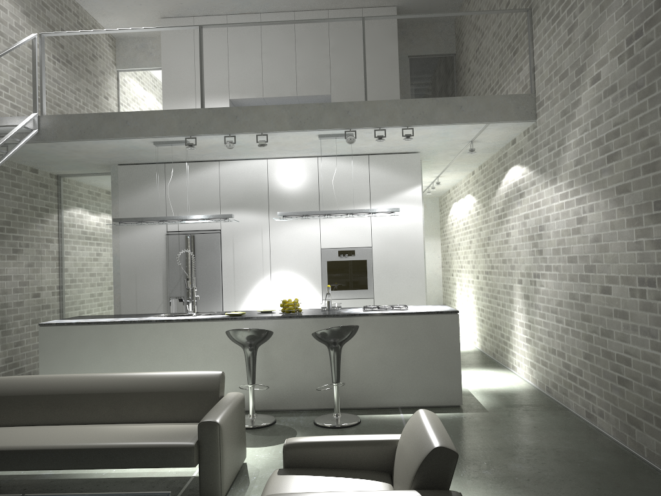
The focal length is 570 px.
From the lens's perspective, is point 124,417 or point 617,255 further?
point 617,255

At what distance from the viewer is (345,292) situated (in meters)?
7.80

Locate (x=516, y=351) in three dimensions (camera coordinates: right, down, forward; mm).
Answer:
(2400, 1327, 7378)

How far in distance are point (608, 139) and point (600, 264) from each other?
3.36 feet

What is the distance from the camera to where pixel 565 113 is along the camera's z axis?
5430 millimetres

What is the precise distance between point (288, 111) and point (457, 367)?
3.31m

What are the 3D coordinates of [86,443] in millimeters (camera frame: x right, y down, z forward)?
(-1530, 1226, 3594)

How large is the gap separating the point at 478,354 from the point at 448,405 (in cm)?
338

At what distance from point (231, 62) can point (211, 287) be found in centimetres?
446

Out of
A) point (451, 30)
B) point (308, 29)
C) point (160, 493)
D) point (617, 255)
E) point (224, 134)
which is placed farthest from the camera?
point (451, 30)

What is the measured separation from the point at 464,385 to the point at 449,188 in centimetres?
592

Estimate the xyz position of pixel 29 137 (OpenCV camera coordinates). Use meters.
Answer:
(-3.32, -1.22, 6.31)

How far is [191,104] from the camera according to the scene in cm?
1014

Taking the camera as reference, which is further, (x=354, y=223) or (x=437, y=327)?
(x=354, y=223)

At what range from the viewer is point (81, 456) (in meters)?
3.55

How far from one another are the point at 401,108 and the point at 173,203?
138 inches

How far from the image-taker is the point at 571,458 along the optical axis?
4.22 m

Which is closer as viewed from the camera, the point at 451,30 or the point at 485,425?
the point at 485,425

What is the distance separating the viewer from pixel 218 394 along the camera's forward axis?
4228 mm

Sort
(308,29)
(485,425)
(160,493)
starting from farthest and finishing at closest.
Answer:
(308,29), (485,425), (160,493)

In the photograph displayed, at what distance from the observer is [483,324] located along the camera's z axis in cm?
922

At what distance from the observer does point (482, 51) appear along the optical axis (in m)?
8.66

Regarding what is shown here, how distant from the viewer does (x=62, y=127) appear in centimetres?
650
